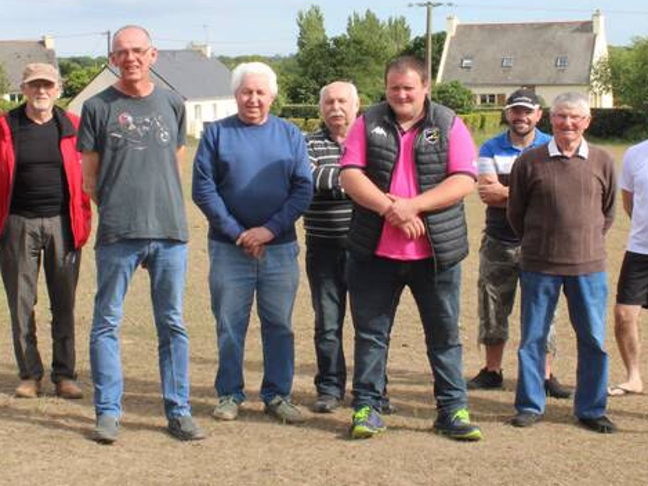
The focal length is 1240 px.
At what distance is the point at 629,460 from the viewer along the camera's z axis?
6.20 metres

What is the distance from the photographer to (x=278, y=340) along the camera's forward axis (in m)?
7.14

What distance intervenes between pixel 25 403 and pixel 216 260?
5.08ft

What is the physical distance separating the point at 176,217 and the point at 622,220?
581 inches

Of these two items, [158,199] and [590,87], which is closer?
[158,199]

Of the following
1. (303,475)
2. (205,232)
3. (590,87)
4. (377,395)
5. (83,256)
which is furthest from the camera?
(590,87)

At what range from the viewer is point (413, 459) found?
6.12 m

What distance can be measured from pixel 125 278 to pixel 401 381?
8.35ft

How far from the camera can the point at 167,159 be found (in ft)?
21.3

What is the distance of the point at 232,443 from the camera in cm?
645

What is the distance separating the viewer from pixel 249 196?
685cm

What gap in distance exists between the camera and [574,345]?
9770 mm

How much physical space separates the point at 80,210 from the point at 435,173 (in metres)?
2.44

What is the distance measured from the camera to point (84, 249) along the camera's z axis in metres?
15.9

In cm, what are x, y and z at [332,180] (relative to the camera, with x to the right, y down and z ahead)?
(5, -36, 711)

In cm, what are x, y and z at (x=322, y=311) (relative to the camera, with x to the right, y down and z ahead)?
(-1, 41, 735)

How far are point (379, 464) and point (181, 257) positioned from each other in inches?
61.1

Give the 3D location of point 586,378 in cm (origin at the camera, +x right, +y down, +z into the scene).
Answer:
(147, 76, 700)

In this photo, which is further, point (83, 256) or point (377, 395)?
point (83, 256)

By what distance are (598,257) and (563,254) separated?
0.70ft

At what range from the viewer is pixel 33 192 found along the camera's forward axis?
24.8ft

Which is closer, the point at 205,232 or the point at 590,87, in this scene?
the point at 205,232

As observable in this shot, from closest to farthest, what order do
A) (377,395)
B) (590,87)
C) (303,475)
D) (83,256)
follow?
1. (303,475)
2. (377,395)
3. (83,256)
4. (590,87)
